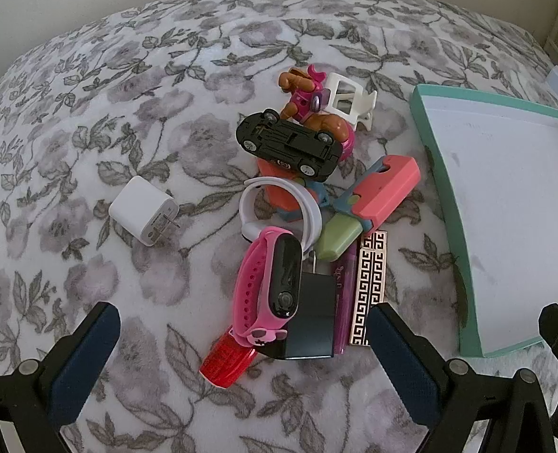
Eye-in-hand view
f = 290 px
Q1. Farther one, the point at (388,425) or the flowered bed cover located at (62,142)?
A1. the flowered bed cover located at (62,142)

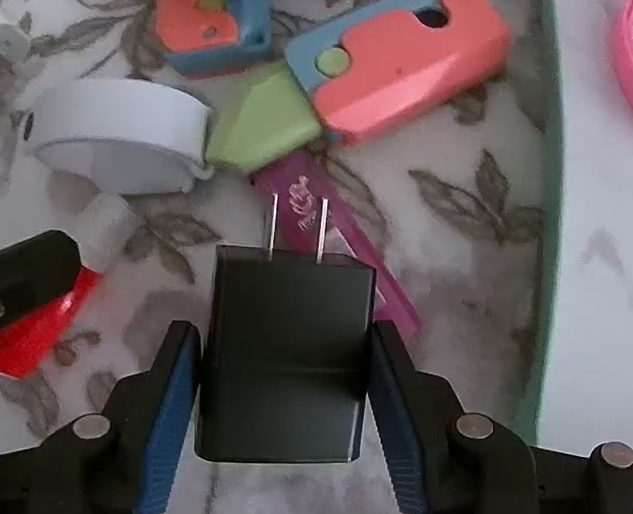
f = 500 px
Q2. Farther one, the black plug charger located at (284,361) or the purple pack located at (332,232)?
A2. the purple pack

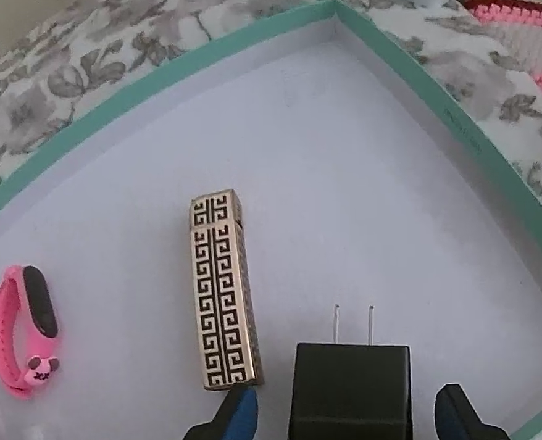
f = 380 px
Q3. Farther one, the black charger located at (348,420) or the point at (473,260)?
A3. the point at (473,260)

